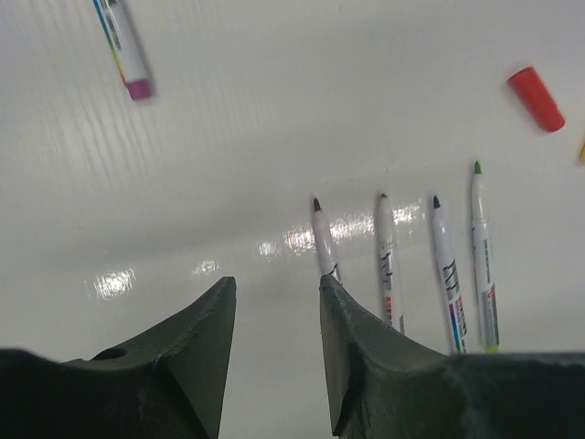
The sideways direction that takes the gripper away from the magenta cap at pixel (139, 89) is right.
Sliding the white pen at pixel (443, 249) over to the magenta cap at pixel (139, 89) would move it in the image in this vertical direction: up.
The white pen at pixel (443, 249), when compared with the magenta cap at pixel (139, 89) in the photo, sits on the right.
